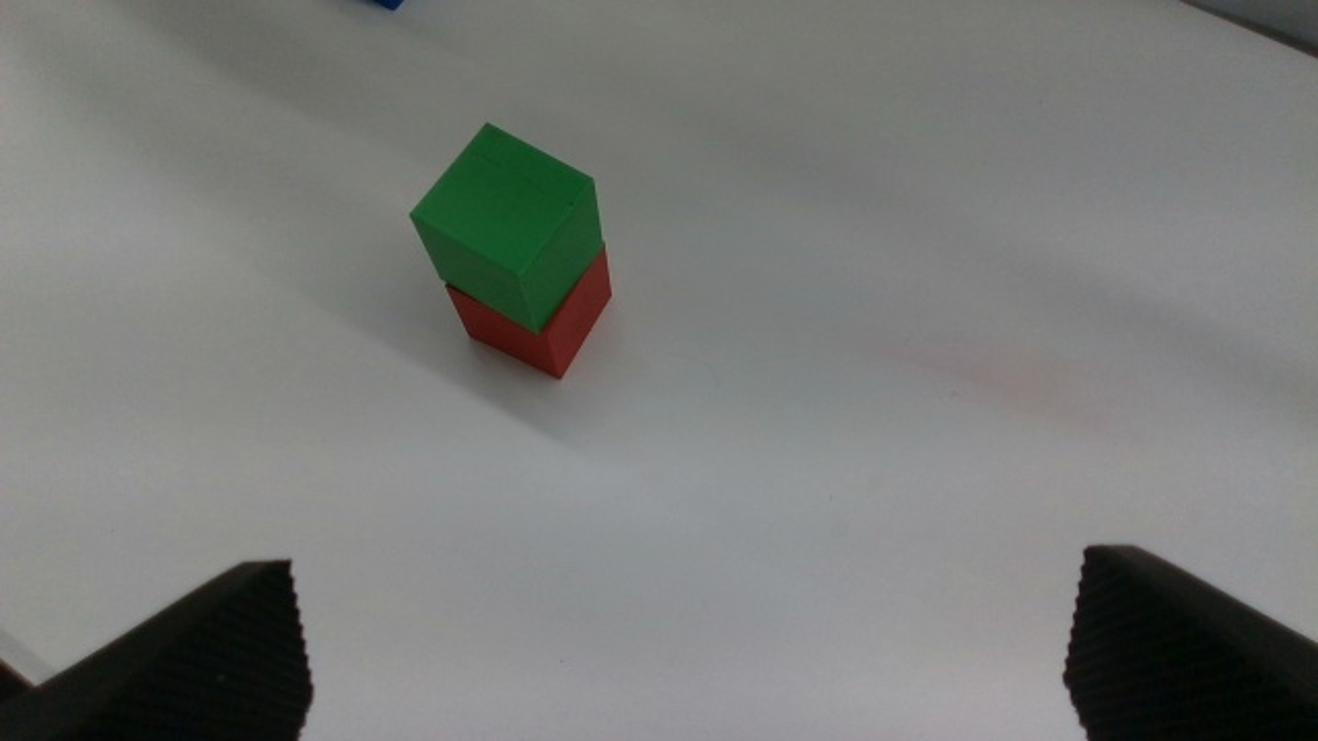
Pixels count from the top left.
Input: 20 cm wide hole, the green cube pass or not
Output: Yes
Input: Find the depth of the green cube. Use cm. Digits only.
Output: 33.9
